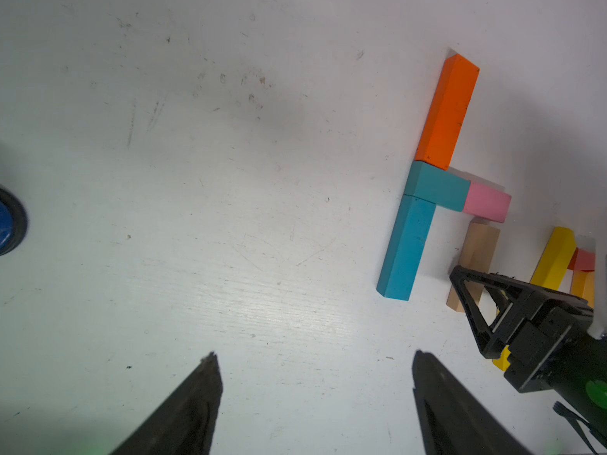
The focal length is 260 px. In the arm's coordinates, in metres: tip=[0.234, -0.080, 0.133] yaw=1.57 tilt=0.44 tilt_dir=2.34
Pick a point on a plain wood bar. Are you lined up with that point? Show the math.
Plain wood bar: at (478, 248)
Spot straight below the gripper: (273, 260)
Offset right in the picture ~ 0.207 m
Offset up in the picture ~ -0.006 m (measured in the arm's xy plane; from this camera angle, the point appears above the landing spot)
Picture right, in the arm's axes = (cos(yaw), sin(yaw)) = (cos(1.57), sin(1.57)) = (0.001, 1.000)
Picture up, in the arm's axes = (-sin(yaw), cos(yaw)) = (-1.000, 0.001)
Move = offset right * picture right + offset up * picture up = 0.207 * (0.001, 1.000) + (-0.006) * (-1.000, 0.001) = (0.006, 0.207) m
New position = tip + move = (0.234, -0.080) + (0.006, 0.207) = (0.240, 0.127) m
Length of the move = sqrt(0.006**2 + 0.207**2) = 0.207 m
Lined up (within 0.02 m)? 0.207 >= 0.02, so no
